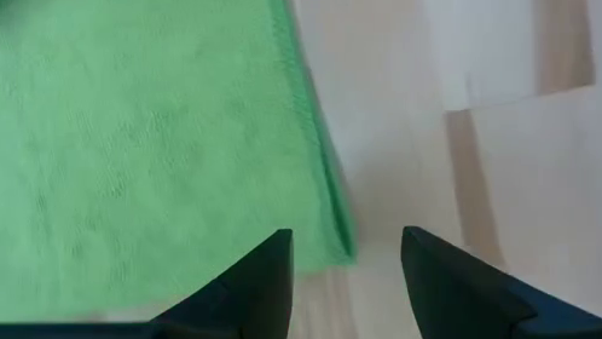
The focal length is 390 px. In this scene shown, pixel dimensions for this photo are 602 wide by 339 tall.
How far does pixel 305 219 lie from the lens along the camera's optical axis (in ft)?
0.51

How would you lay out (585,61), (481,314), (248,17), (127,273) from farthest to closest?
(127,273)
(248,17)
(585,61)
(481,314)

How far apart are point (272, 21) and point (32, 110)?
141 mm

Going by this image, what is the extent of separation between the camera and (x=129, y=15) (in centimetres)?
17.3

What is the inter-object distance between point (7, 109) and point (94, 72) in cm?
6.7

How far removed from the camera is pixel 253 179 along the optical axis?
0.530 ft

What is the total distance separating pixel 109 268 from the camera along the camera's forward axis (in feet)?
0.64

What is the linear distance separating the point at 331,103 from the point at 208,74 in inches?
2.16

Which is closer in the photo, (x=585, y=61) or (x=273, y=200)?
(x=585, y=61)

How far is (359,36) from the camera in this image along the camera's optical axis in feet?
0.46

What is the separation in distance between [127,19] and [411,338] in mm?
177

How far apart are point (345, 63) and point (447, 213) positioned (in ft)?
0.21

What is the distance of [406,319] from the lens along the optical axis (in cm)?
14.4

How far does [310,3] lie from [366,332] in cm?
12.7

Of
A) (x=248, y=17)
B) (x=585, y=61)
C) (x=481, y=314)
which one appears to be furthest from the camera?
(x=248, y=17)

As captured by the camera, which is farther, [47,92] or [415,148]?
[47,92]

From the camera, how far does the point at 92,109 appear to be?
18.8cm

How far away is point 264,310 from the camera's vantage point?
0.07m

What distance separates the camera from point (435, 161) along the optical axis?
13.4cm

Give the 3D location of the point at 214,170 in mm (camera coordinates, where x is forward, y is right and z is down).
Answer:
(168, -37, 0)

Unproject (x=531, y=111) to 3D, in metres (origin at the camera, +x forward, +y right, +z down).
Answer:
(0.122, 0.073, -0.018)

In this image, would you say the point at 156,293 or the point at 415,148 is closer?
the point at 415,148

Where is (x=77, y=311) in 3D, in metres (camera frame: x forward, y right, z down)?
(0.208, -0.119, 0.076)
